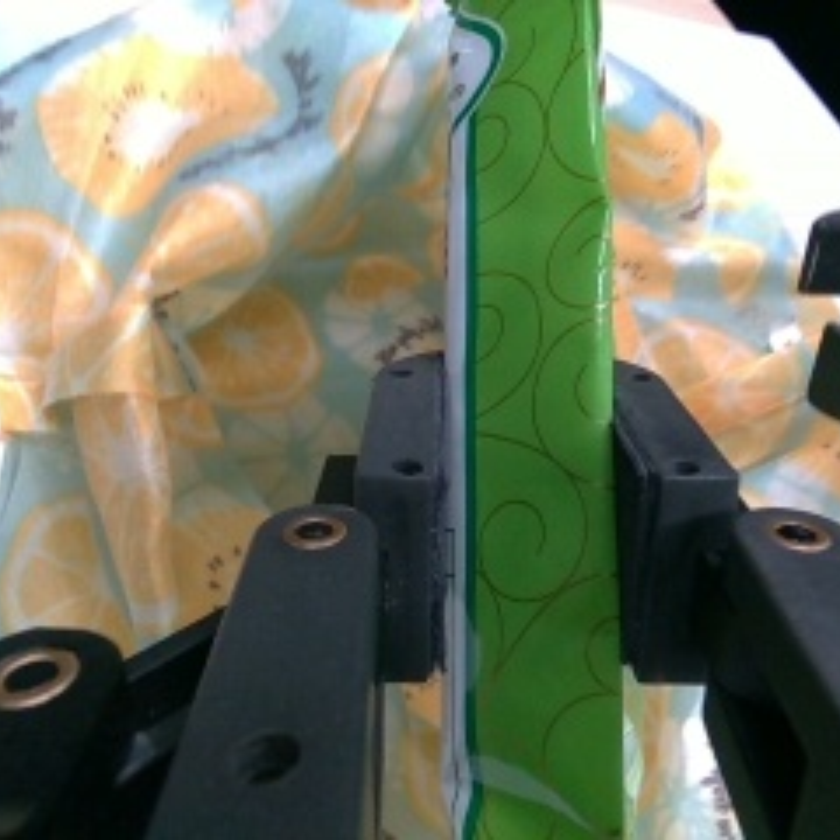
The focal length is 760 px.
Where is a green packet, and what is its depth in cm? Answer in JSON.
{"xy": [530, 610], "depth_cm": 8.2}
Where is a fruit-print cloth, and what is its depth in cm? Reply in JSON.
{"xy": [159, 183], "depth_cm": 16.4}
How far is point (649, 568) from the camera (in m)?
0.075
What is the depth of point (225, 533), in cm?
19.8
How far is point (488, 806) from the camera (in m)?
0.081
